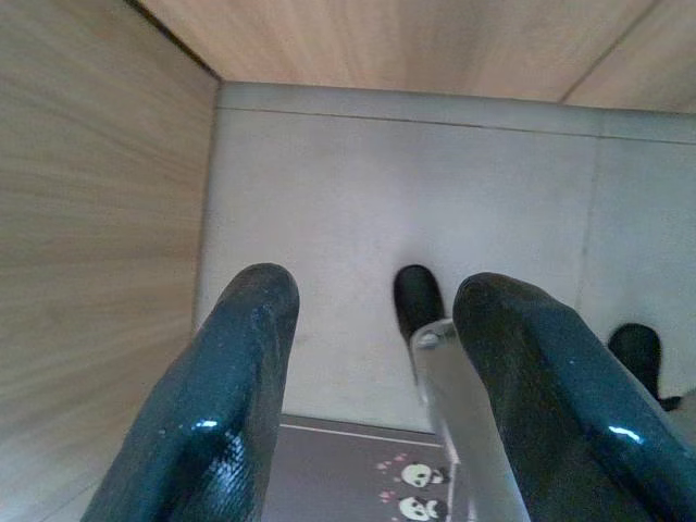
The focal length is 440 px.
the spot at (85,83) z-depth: 41.6 centimetres
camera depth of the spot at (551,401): 6.2 centimetres
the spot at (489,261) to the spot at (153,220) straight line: 46.4 centimetres
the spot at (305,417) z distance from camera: 68.6 centimetres
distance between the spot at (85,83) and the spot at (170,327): 34.3 centimetres
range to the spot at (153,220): 55.7 centimetres
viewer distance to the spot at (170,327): 63.2 centimetres
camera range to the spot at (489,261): 64.5 centimetres
